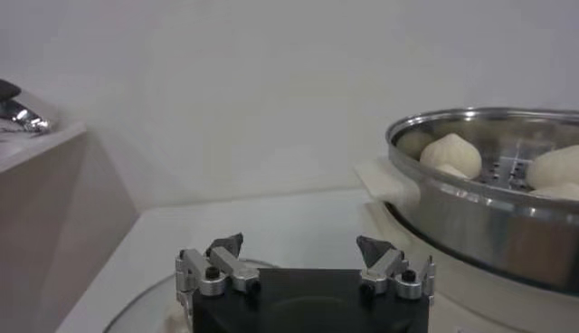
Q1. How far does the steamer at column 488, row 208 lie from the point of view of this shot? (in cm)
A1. 22.2 centimetres from the camera.

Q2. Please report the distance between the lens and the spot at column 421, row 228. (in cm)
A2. It's roughly 28.5 centimetres from the lens.

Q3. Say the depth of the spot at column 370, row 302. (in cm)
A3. Looks like 13.6 centimetres.

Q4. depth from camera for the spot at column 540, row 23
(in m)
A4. The depth is 0.557 metres.

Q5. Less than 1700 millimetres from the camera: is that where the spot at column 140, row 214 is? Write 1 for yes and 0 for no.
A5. 1

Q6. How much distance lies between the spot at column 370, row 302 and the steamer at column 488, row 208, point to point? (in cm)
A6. It's about 14.4 centimetres.

